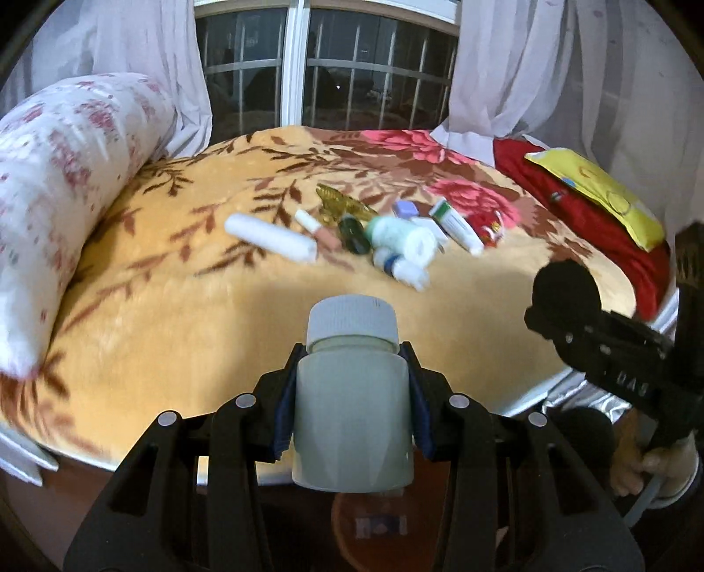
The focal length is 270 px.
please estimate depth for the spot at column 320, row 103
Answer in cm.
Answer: 67.2
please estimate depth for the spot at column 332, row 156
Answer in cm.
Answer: 52.7
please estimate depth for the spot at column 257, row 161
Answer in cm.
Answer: 47.5
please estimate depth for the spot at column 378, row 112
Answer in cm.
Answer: 73.3
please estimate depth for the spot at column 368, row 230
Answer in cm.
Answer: 30.1
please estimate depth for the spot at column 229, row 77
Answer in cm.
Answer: 53.4
